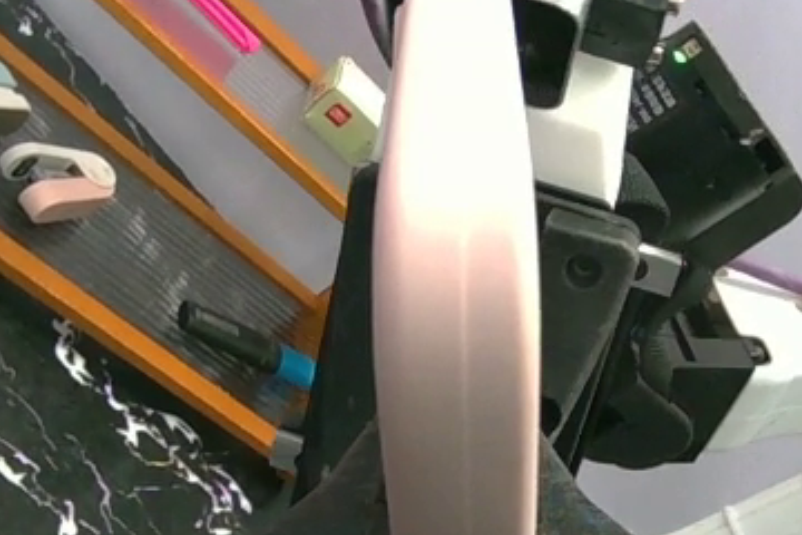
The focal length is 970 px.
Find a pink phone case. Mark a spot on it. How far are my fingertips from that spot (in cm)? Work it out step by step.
Where the fingertips would meet: at (457, 434), depth ≈ 14.9 cm
Pink phone case: at (455, 333), depth ≈ 6.9 cm
Forward = object depth - fingertip depth = 6.9 - 14.9 = -8.0 cm
Right of the fingertips ≈ 0.1 cm
Down from the fingertips ≈ -1.7 cm
Total distance = √(forward² + right² + down²) = √((-8.0)² + 0.1² + (-1.7)²) = 8.2 cm
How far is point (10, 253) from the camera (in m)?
0.512
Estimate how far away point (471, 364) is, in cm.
7.0
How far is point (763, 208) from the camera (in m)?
0.306
